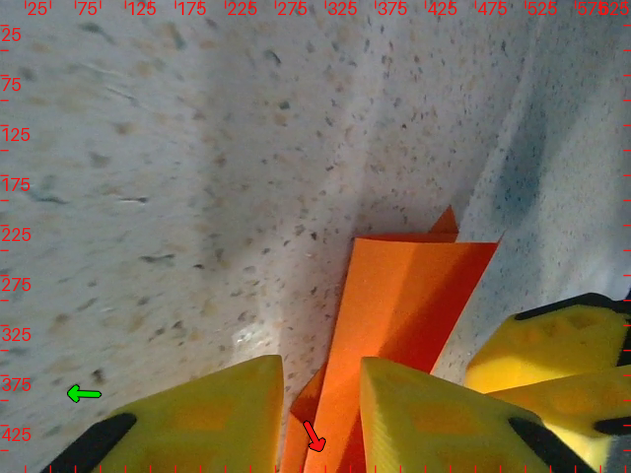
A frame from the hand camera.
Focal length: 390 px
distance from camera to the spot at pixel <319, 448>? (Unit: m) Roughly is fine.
~0.13 metres

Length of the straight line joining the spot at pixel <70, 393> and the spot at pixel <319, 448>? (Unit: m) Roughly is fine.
~0.09 metres

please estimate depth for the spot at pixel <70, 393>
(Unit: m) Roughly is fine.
~0.07 metres

